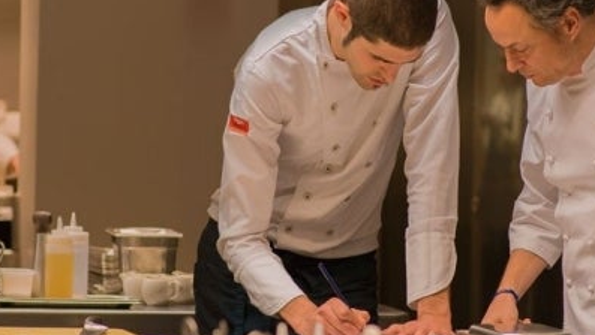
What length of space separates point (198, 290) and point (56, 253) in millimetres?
865

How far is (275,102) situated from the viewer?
6907 mm

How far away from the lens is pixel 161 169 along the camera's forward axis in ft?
35.4

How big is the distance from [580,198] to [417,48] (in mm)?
443

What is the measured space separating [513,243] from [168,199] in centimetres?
407

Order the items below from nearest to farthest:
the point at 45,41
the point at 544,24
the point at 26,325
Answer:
the point at 544,24, the point at 26,325, the point at 45,41

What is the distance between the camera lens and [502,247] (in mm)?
11009

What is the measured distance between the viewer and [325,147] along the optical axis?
7039 millimetres

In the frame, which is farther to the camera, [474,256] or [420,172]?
[474,256]

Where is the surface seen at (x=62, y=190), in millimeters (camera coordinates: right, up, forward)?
(-731, -72, 10751)

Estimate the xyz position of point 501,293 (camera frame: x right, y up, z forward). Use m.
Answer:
(0.39, -0.24, 6.63)

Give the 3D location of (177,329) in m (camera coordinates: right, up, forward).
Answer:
(-0.28, -0.37, 7.96)

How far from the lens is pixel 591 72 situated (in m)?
6.34

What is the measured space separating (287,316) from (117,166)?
169 inches

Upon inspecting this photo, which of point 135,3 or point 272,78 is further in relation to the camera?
point 135,3

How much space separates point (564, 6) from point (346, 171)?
3.47ft

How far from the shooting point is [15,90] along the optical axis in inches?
555

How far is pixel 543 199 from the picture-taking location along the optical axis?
22.2ft

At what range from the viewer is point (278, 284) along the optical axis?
6.53 metres

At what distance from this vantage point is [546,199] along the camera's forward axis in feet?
22.2

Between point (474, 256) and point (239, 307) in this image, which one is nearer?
point (239, 307)

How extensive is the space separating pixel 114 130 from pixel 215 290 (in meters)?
3.49

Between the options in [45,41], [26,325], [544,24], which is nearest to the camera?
[544,24]
